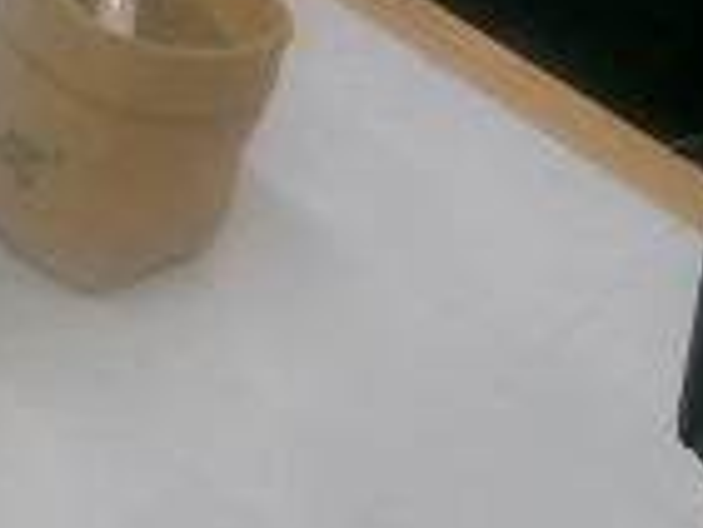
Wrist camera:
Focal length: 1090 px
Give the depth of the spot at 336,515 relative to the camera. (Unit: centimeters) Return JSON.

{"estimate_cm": 25.7}

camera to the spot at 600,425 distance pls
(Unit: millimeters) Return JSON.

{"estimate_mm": 318}

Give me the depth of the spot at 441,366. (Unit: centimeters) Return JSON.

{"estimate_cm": 31.2}

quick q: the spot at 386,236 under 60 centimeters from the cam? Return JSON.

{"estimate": true}

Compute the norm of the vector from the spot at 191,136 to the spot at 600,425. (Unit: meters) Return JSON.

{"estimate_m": 0.146}

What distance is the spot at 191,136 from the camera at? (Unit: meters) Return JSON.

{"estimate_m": 0.258}

